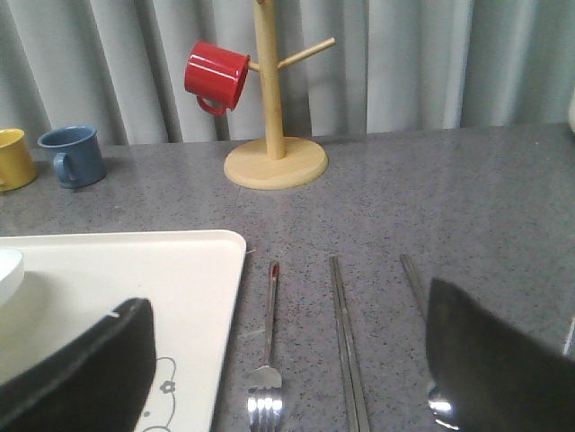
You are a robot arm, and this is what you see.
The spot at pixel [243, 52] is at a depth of 677 millimetres.
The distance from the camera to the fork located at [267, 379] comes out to 333 millimetres.
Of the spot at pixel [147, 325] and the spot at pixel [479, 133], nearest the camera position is the spot at pixel [147, 325].
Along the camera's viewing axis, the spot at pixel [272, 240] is 485 millimetres out.
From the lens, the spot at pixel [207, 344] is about 367 millimetres away.
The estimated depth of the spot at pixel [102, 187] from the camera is 621 millimetres.
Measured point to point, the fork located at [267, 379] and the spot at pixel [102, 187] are 407 millimetres apart.
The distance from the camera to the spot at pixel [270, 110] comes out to 602 millimetres.
